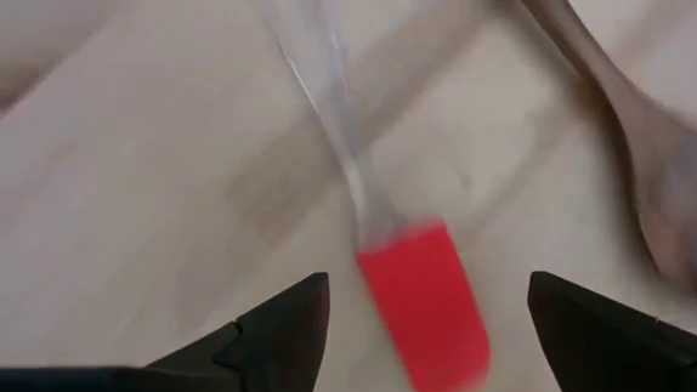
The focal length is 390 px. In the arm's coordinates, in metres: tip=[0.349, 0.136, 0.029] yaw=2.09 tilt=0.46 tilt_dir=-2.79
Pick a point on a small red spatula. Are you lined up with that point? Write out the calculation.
Small red spatula: pixel (425, 308)
Where the gripper would land: (413, 282)
Offset right in the picture ~ 0.005 m
Offset up in the picture ~ -0.010 m
Picture right, in the arm's axes = (cos(yaw), sin(yaw)) = (cos(2.09), sin(2.09)) = (-0.496, 0.868)
Picture up, in the arm's axes = (-sin(yaw), cos(yaw)) = (-0.868, -0.496)
Move = offset right * picture right + offset up * picture up = 0.005 * (-0.496, 0.868) + (-0.010) * (-0.868, -0.496) = (0.006, 0.009) m
New position = tip + move = (0.349, 0.136) + (0.006, 0.009) = (0.355, 0.145) m
Distance to move = sqrt(0.006**2 + 0.009**2) = 0.011 m
Lined up (within 0.02 m)? 0.011 < 0.02, so yes
